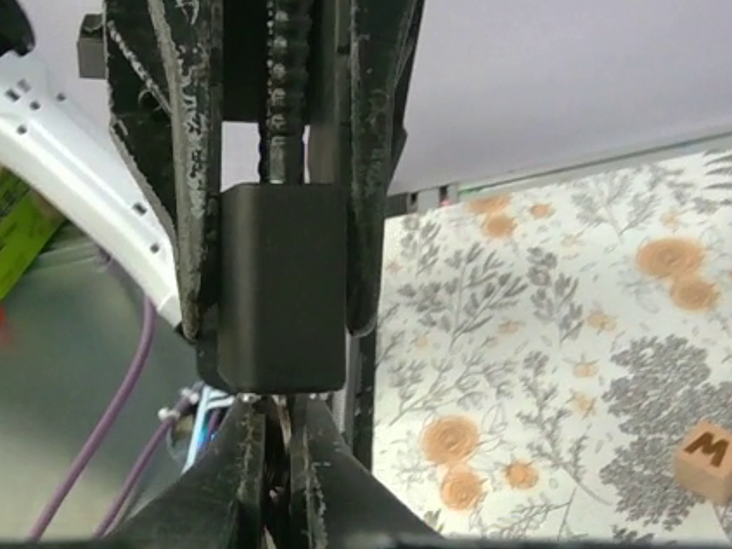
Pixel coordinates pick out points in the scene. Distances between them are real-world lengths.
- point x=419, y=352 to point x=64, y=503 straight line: 31 cm
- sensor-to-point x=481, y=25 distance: 69 cm
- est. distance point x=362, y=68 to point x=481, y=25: 61 cm
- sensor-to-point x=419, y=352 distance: 59 cm
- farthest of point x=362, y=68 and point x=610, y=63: Point x=610, y=63
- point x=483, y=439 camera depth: 52 cm
